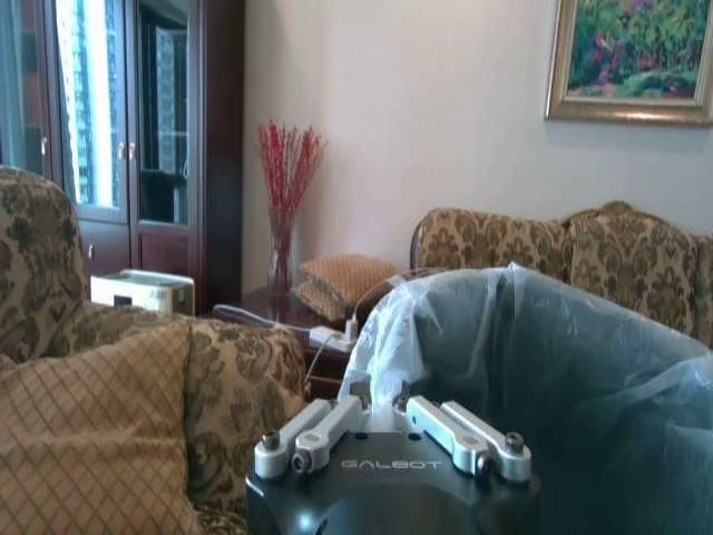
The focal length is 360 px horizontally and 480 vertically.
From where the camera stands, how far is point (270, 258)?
7.493 ft

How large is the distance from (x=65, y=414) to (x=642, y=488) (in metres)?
0.884

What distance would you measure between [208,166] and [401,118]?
1.080 metres

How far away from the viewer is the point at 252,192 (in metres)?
2.279

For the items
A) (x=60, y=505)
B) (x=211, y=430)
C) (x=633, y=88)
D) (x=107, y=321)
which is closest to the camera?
(x=60, y=505)

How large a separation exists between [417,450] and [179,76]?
2.165 m

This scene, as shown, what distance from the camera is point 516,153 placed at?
77.44 inches

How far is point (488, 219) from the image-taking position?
177.8cm

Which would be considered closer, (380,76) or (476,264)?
(476,264)

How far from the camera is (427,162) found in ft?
6.746

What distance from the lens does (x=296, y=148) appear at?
7.046 ft

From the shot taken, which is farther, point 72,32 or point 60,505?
point 72,32

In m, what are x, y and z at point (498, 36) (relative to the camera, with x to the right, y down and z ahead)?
(0.740, -0.936, 1.932)

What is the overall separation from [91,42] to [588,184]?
2788 millimetres

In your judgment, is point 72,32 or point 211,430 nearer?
point 211,430

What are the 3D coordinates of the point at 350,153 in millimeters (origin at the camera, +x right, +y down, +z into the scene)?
(-62, -511, 2136)

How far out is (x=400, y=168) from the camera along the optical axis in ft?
6.848

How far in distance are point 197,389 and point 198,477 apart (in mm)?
142

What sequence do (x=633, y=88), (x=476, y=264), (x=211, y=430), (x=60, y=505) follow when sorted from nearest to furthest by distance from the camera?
(x=60, y=505)
(x=211, y=430)
(x=476, y=264)
(x=633, y=88)

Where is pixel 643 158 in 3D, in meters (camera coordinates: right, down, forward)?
(1.466, -0.425, 1.856)

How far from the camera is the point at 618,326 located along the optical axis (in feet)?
0.789

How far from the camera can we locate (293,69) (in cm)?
216.2

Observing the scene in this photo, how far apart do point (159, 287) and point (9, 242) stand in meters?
0.849
